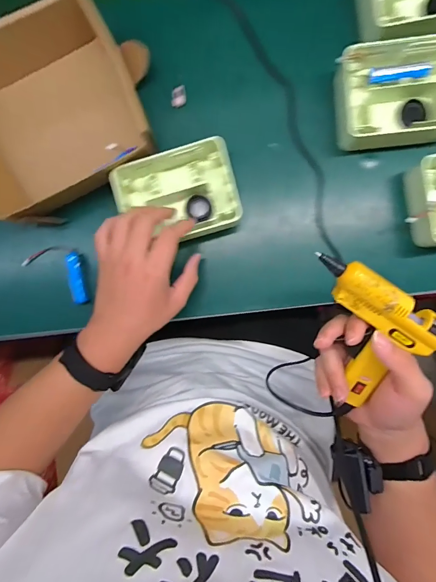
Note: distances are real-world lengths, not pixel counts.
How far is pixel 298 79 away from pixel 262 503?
0.504m

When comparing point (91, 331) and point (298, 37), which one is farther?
point (298, 37)

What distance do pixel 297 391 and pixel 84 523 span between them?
12.75 inches

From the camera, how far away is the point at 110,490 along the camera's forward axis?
324 mm

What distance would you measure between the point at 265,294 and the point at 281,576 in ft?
0.936

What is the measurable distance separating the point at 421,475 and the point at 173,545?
26.0 centimetres

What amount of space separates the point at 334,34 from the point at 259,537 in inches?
22.96

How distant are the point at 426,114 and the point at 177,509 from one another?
53.5 centimetres

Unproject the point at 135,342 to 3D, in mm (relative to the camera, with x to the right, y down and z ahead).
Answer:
(-96, 59, 372)

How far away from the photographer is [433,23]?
362mm

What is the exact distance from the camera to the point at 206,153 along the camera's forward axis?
40.2cm

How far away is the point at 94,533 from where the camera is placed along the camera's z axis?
0.270 metres

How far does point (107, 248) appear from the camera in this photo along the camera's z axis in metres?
0.362

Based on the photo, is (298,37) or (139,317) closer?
(139,317)

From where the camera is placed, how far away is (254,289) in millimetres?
437

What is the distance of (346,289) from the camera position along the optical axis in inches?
11.71

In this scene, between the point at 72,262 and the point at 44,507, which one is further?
the point at 72,262

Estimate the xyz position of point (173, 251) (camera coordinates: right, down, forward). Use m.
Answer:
(-0.049, -0.044, 0.357)

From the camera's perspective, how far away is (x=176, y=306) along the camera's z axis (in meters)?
0.388

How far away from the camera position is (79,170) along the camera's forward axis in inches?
20.02

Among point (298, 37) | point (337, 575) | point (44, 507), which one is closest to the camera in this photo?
point (337, 575)

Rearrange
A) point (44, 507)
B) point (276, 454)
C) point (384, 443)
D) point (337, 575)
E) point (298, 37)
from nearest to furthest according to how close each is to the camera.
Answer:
point (337, 575) → point (44, 507) → point (384, 443) → point (276, 454) → point (298, 37)

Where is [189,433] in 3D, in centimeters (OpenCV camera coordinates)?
(-3.4, 16.8, 38.1)
